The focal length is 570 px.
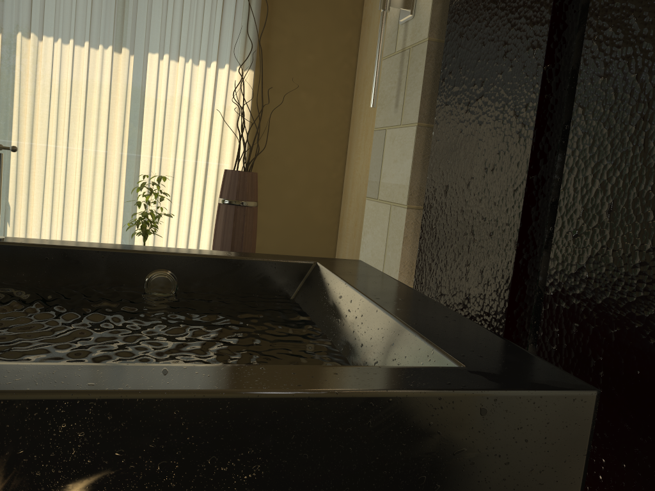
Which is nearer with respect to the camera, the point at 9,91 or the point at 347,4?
the point at 9,91

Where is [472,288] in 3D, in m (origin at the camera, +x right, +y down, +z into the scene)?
(0.43, 0.15, 1.69)

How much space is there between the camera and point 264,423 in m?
0.69

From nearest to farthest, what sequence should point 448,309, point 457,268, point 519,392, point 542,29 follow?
point 519,392, point 448,309, point 542,29, point 457,268

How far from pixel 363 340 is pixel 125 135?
2.83 meters

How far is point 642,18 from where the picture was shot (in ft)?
3.76

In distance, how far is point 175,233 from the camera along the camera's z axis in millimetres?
3705

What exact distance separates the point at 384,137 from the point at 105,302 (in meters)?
1.42

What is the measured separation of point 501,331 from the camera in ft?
5.03

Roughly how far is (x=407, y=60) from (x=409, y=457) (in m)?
1.80

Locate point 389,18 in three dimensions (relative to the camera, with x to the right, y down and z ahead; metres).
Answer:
(0.27, -0.95, 2.47)

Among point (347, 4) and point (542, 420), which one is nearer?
point (542, 420)

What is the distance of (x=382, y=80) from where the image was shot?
2.50m

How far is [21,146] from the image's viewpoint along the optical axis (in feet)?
11.1

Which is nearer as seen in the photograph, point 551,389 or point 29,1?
point 551,389

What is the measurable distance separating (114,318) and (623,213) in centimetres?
112

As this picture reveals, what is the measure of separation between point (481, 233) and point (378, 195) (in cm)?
82

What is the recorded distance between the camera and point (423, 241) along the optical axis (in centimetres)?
203

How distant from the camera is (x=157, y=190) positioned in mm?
3644

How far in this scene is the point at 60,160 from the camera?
345cm

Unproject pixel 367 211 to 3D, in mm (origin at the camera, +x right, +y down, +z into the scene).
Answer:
(180, -115, 2553)

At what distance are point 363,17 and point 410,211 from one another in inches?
86.4

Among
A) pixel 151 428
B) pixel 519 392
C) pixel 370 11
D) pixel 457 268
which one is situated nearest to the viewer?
pixel 151 428
